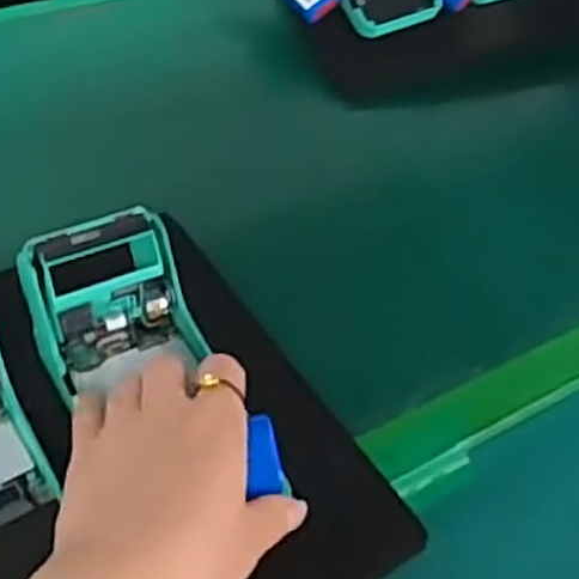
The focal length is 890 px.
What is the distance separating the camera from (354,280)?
2.054ft

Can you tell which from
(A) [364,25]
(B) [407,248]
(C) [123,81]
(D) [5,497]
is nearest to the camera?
(D) [5,497]

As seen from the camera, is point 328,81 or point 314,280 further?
point 328,81

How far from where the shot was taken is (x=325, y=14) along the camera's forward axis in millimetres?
698

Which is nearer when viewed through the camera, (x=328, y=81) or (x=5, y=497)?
(x=5, y=497)

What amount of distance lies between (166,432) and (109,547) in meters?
0.05

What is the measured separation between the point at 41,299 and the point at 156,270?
0.06m

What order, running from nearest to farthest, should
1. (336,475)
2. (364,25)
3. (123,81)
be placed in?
(336,475)
(364,25)
(123,81)

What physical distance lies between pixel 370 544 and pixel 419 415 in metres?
0.08

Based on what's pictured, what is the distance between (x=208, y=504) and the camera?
0.35m

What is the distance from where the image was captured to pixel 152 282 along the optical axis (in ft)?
1.56

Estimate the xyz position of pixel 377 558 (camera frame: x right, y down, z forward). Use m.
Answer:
(0.040, 0.126, 0.447)

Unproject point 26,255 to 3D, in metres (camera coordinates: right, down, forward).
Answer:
(-0.134, -0.017, 0.446)

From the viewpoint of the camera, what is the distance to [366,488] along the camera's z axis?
45.9 cm

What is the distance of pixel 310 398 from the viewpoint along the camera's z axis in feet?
1.58

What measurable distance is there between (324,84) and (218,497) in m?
0.45

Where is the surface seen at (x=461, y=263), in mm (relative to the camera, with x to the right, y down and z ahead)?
(117, -19, 623)

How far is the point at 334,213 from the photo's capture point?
63.2cm

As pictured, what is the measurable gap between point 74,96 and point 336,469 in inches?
17.08

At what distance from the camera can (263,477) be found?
0.41m

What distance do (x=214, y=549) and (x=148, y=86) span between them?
51.4 centimetres

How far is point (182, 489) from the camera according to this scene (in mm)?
348

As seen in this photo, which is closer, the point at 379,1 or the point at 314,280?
the point at 314,280
